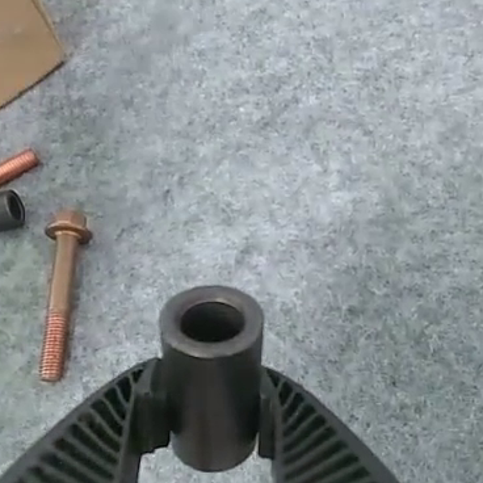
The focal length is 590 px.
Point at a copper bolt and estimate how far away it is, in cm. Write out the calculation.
Location: (70, 231)
Edges: (62, 375), (69, 210)
Size in the image = √((69 − 62)² + (375 − 210)²) = 165 px
True size ≈ 7.3 cm
Distance = focal length × true size / size in the image = 590 × 7.3 / 165 = 26.1 cm
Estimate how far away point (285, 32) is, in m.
0.305
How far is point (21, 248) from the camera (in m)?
0.279
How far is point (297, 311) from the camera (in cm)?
24.3
